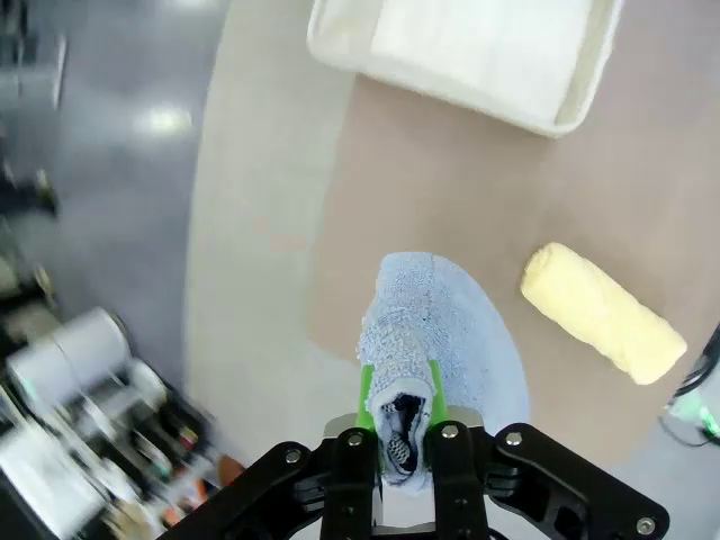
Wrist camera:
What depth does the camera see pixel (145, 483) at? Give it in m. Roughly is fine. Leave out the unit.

2.02

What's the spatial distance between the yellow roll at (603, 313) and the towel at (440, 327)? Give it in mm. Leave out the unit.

337

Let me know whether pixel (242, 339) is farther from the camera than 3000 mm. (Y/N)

N

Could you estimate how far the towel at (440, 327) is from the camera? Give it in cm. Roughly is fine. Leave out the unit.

18

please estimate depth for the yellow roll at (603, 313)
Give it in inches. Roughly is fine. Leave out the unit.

16

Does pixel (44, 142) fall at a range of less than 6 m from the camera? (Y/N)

Y

